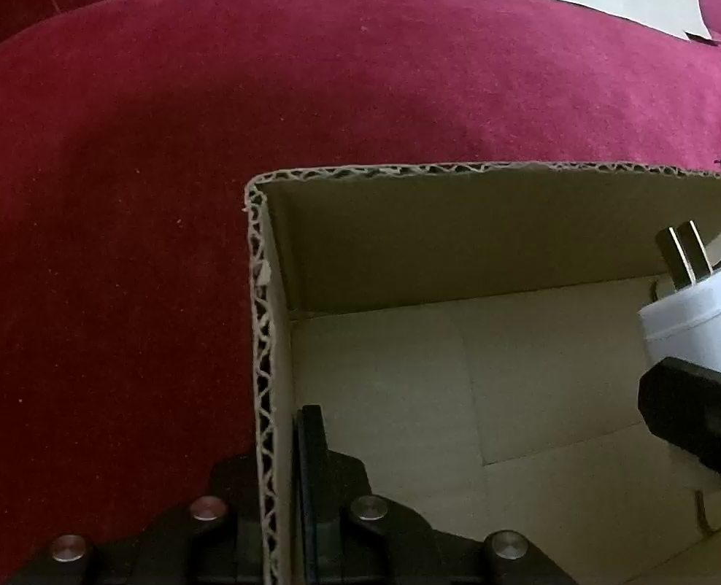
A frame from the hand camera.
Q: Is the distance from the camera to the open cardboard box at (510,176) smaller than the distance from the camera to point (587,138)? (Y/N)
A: Y
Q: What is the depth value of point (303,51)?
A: 209 mm
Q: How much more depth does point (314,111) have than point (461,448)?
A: 57 mm
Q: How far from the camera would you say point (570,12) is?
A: 256 mm
